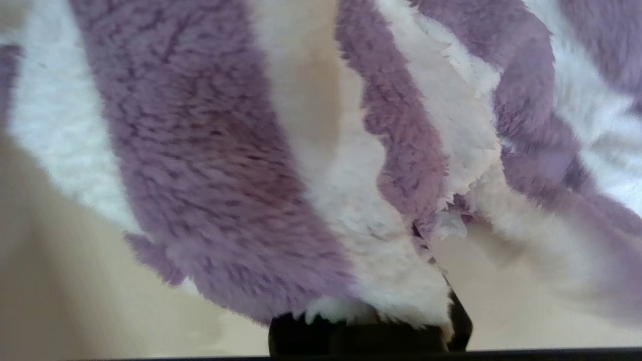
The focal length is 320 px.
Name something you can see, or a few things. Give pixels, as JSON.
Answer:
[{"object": "towel", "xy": [210, 165]}]

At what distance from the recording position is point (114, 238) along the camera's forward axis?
0.482 ft

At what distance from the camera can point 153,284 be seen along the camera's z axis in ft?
0.512

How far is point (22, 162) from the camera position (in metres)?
0.133

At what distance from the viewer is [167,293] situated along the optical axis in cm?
15.8

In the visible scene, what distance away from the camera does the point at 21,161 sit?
0.133 metres
